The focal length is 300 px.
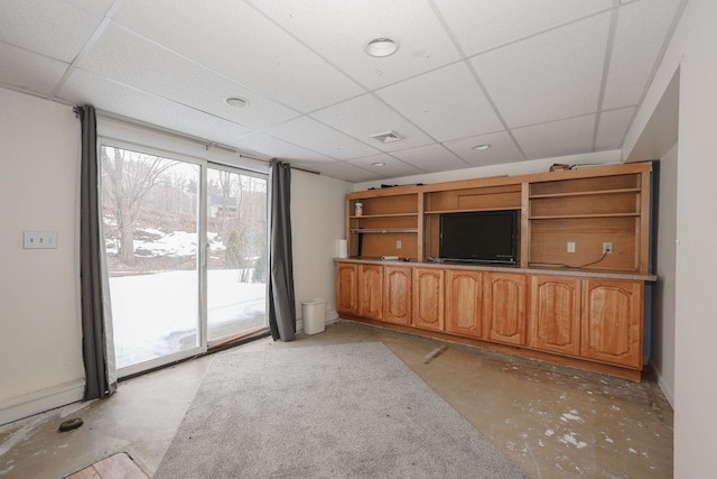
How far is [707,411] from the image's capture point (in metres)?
1.04

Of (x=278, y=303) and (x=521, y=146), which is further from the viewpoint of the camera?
(x=278, y=303)

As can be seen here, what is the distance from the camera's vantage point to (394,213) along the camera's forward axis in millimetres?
4855

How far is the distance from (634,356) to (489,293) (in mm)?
1345

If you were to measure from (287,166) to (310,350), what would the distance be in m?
2.39

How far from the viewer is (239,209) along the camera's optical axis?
3.85 metres

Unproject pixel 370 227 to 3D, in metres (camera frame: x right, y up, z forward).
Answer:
(0.21, 0.22, 5.36)

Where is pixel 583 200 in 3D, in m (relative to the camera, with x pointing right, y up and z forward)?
(2.61, 0.46, 3.53)

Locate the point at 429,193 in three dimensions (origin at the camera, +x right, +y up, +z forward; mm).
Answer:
(1081, 698, 4613)

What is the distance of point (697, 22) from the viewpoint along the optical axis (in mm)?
1209

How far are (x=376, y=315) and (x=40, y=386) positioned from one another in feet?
11.5

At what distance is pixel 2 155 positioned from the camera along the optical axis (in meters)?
2.14

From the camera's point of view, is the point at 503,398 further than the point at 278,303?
No

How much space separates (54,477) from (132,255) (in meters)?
1.77

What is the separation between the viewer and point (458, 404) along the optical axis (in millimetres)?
2441

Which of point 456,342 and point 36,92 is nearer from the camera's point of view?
point 36,92

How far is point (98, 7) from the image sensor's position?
1.39 m

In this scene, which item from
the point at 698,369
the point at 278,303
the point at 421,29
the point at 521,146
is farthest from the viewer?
the point at 278,303

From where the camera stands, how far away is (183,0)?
134cm

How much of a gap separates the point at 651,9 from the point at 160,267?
158 inches

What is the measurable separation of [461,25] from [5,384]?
3698mm

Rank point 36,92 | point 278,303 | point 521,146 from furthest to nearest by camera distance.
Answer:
point 278,303, point 521,146, point 36,92

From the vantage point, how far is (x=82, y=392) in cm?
246
